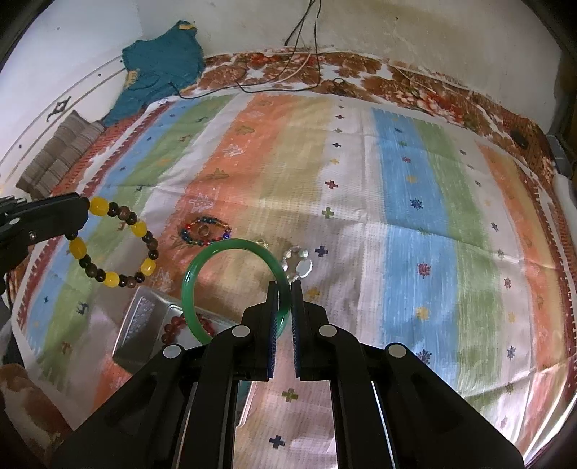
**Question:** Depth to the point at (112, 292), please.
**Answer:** 237 mm

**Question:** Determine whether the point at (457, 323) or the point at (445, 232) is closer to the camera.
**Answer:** the point at (457, 323)

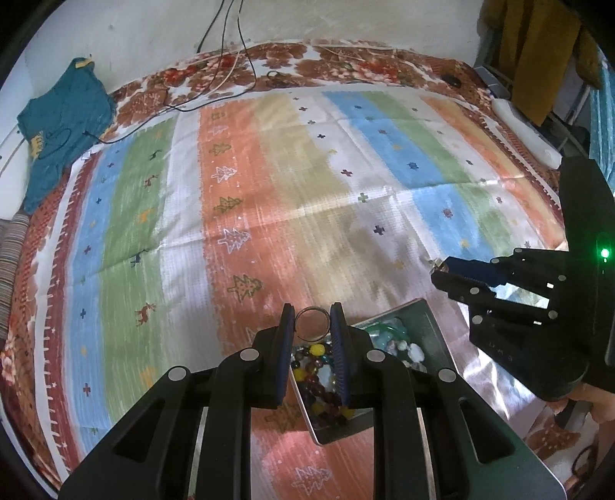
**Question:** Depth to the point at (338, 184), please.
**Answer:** 353 mm

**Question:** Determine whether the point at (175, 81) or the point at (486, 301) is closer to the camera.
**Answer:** the point at (486, 301)

